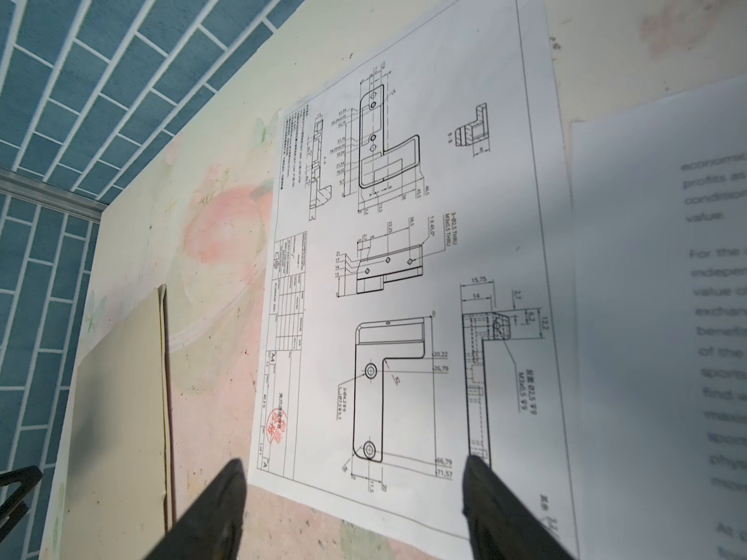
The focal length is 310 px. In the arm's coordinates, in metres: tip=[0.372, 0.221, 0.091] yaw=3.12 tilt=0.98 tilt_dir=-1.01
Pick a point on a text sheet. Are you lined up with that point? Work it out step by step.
Text sheet: pixel (679, 339)
Going straight down, the gripper lands at: (444, 443)
Error right in the picture ≈ 0.089 m
Error up in the picture ≈ 0.038 m
Picture right, in the arm's axes = (cos(yaw), sin(yaw)) = (cos(3.12), sin(3.12)) = (-1.000, 0.022)
Picture up, in the arm's axes = (-sin(yaw), cos(yaw)) = (-0.022, -1.000)
Move = error right × picture right + error up × picture up = 0.089 × (-1.000, 0.022) + 0.038 × (-0.022, -1.000) = (-0.090, -0.036) m
Goal = tip + move = (0.372, 0.221) + (-0.090, -0.036) = (0.282, 0.185) m
Distance to move = √((-0.090)² + (-0.036)²) = 0.097 m
Lined up (within 0.02 m)? 0.097 ≥ 0.02, so no
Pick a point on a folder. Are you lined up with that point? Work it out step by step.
Folder: pixel (121, 388)
Going straight down, the gripper lands at: (444, 443)
Error right in the picture ≈ -0.426 m
Error up in the picture ≈ 0.033 m
Picture right, in the arm's axes = (cos(yaw), sin(yaw)) = (cos(3.12), sin(3.12)) = (-1.000, 0.022)
Picture up, in the arm's axes = (-sin(yaw), cos(yaw)) = (-0.022, -1.000)
Move = error right × picture right + error up × picture up = -0.426 × (-1.000, 0.022) + 0.033 × (-0.022, -1.000) = (0.425, -0.042) m
Goal = tip + move = (0.372, 0.221) + (0.425, -0.042) = (0.797, 0.179) m
Distance to move = √(0.425² + (-0.042)²) = 0.427 m
Lined up (within 0.02 m)? 0.427 ≥ 0.02, so no
